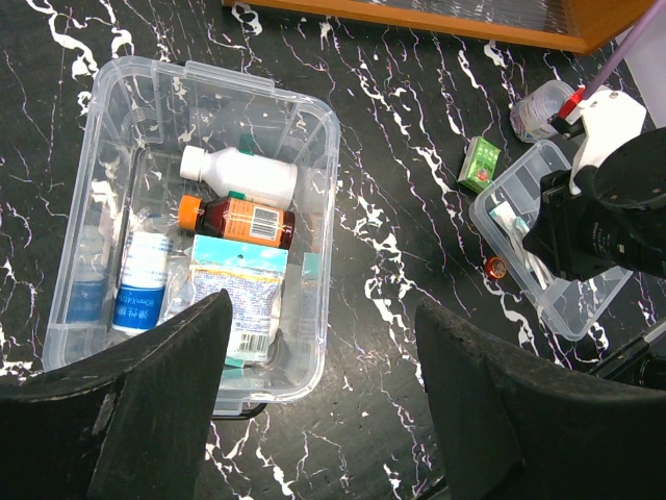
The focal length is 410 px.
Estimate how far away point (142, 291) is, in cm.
32.2
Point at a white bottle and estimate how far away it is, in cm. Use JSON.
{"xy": [232, 171], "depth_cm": 35.3}
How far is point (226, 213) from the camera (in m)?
0.345
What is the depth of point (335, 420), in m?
0.389
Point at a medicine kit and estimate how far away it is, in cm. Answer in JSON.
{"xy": [204, 192], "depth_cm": 38.5}
